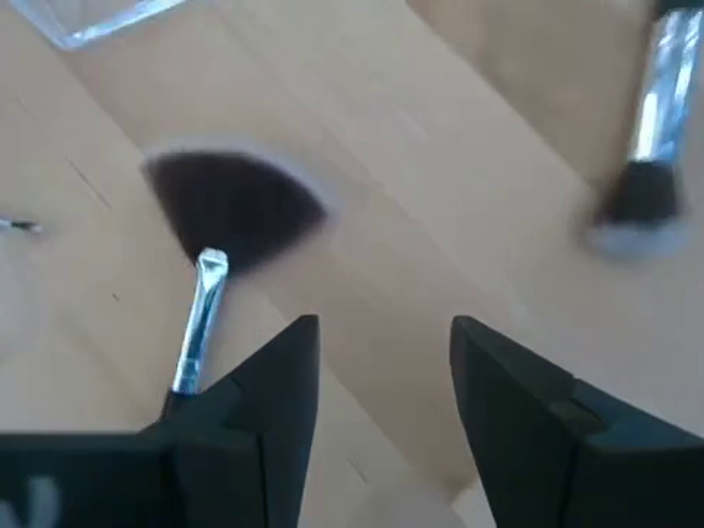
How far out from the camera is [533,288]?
0.140 metres

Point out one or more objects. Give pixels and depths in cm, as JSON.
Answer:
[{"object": "fan-headed brush", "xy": [233, 203], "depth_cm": 14.3}]

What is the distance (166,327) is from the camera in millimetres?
140

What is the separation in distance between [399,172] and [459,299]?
4.2cm

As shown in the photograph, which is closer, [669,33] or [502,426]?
[502,426]

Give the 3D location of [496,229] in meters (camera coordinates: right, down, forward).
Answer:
(0.043, -0.010, 0.143)

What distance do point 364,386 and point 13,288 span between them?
110 mm

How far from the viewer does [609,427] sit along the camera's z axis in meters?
0.061

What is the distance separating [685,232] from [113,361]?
0.571ft

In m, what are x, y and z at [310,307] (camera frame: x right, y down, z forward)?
(-0.012, 0.013, 0.140)

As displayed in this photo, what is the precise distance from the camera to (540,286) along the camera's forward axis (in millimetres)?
140

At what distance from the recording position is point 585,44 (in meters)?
0.150

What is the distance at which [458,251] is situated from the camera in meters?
0.142

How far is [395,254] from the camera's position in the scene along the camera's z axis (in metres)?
0.142

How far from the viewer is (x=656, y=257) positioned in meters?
0.141

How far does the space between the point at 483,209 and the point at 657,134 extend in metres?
0.053

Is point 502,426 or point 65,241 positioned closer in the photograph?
point 502,426
